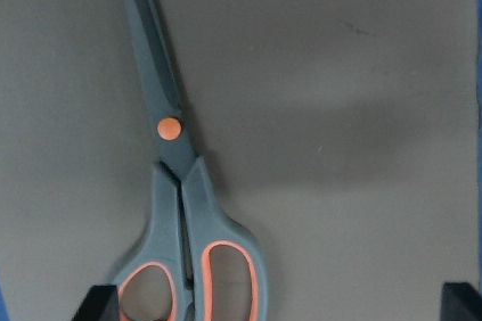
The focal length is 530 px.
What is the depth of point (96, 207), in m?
0.245
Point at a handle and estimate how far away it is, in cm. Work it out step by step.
Pixel: (211, 230)
Opposite edges: (193, 265), (262, 260)
Apparent span = √((262 - 193)² + (265 - 260)²) = 69 px
Actual span ≈ 3.1 cm
Depth = focal length · actual span / apparent span = 530 · 3.1 / 69 = 23.8 cm
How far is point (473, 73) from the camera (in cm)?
21.6
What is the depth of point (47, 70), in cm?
23.1
